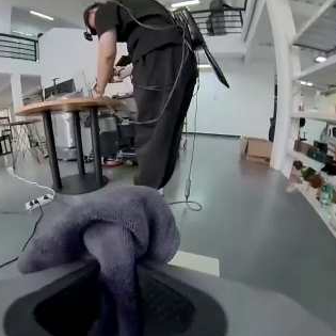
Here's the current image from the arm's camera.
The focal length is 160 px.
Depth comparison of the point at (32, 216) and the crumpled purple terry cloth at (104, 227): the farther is the point at (32, 216).
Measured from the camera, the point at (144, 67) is 783 mm away.
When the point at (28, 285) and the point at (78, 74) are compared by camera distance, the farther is the point at (78, 74).
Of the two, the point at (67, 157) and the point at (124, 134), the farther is the point at (67, 157).
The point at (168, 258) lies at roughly 111 mm from the camera.
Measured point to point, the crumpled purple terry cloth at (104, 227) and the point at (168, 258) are 54 mm apart.
